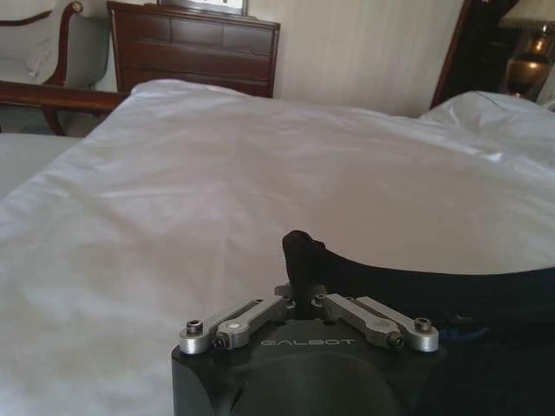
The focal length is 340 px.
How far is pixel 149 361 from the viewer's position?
0.771 feet

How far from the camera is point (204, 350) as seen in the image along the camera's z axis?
0.12 metres

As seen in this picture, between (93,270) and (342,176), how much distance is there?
0.42 metres

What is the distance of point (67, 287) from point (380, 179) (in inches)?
19.49

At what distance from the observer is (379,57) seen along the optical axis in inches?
117.63

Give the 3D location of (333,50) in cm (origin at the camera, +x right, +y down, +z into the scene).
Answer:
(46.4, -139.1, 292.6)

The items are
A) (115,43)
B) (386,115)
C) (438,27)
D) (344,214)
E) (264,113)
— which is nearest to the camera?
(344,214)

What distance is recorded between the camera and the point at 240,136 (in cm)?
71.8

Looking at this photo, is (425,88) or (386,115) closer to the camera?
(386,115)

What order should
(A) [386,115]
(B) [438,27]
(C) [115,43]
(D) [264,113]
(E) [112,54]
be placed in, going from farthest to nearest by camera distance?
(B) [438,27] > (E) [112,54] > (C) [115,43] > (A) [386,115] > (D) [264,113]

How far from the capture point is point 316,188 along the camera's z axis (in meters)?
0.54

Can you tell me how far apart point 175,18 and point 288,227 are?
7.890ft

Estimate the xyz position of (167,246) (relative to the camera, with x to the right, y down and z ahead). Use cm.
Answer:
(-11.7, 3.5, 35.9)

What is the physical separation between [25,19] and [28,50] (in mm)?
328

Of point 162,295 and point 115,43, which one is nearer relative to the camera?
point 162,295

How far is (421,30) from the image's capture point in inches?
115.02

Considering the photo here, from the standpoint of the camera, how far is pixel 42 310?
0.27m

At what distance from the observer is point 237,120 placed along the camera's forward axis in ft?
2.73

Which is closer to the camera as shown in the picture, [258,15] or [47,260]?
[47,260]

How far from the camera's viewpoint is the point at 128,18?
2267mm

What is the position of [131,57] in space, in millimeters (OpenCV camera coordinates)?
(-1032, -1084, 2375)

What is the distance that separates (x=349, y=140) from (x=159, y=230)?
1.770 feet

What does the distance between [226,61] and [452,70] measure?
1.98m
